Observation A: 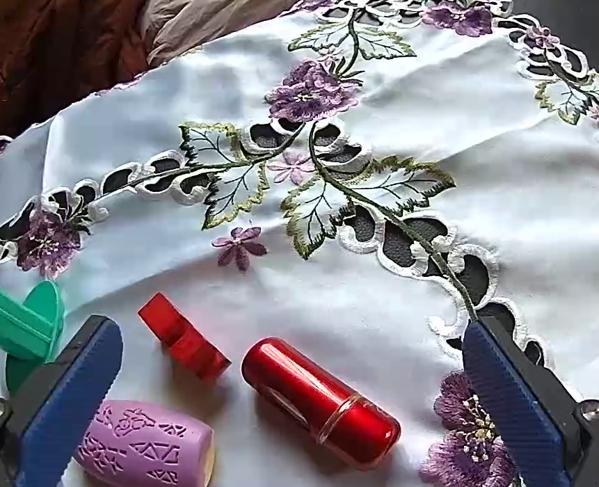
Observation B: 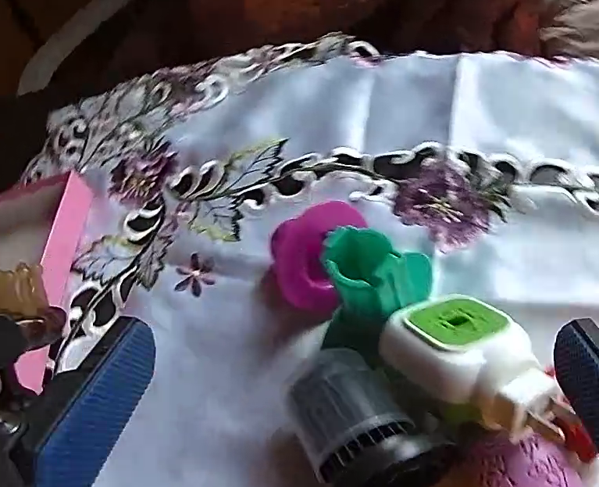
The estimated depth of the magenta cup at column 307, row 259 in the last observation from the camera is 23.6 centimetres.
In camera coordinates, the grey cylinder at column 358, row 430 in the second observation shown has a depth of 16.6 centimetres.
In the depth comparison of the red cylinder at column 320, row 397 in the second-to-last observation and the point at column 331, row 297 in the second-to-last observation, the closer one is the red cylinder at column 320, row 397 in the second-to-last observation.
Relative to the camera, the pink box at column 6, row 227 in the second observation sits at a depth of 38.5 centimetres.
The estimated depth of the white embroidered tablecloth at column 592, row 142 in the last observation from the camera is 26.1 centimetres.
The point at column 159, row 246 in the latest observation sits 31.7 centimetres from the camera.
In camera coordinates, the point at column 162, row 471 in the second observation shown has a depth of 21.9 centimetres.
